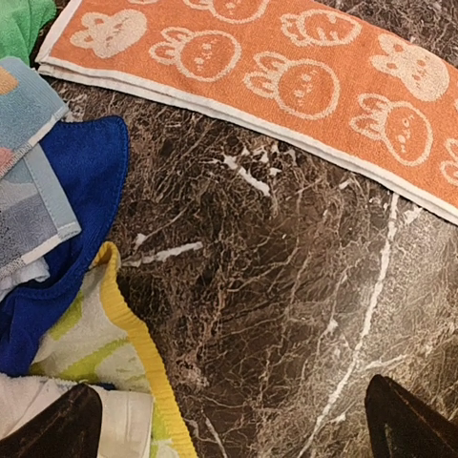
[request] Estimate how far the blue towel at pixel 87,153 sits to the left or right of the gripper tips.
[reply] left 4.0 inches
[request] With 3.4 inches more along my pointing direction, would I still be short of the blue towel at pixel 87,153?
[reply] yes
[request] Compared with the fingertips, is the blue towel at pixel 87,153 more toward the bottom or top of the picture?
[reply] top
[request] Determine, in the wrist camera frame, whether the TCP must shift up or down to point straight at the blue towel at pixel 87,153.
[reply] up
